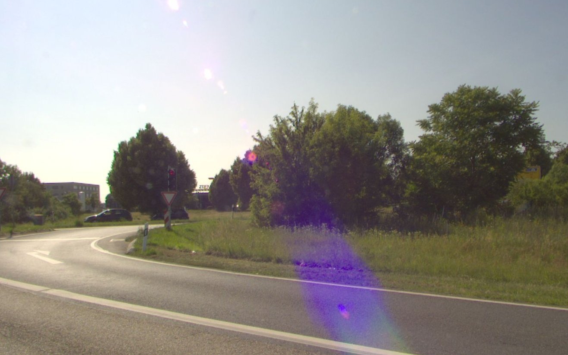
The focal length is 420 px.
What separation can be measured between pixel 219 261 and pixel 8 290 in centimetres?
522

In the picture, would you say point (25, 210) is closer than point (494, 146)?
No

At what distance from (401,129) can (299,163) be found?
33.0 ft

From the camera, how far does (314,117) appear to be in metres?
26.0

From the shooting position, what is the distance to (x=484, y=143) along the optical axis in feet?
92.5

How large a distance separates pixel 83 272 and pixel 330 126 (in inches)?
711

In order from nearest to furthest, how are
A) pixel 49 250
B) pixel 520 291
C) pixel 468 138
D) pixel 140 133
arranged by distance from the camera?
1. pixel 520 291
2. pixel 49 250
3. pixel 468 138
4. pixel 140 133

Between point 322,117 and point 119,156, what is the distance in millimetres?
30682

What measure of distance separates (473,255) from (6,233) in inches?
841

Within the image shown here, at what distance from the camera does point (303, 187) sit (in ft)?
77.9

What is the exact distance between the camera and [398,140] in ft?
97.1

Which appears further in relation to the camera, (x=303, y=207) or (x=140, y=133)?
(x=140, y=133)

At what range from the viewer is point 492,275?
9.19 meters

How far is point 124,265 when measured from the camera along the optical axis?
37.1 feet

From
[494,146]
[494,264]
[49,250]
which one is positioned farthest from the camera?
[494,146]

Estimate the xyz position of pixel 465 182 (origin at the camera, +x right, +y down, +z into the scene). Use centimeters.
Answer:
(1199, 33, 2788)

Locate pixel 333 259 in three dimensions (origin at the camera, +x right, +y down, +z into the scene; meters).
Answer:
(1.36, 2.14, 11.38)

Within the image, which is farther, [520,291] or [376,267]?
[376,267]

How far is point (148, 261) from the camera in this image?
12.3 metres

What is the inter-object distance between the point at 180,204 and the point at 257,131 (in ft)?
91.9

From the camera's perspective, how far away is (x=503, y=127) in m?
28.4

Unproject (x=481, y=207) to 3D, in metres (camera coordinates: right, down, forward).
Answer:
(13.14, 1.93, 27.99)

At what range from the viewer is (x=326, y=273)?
9858 millimetres
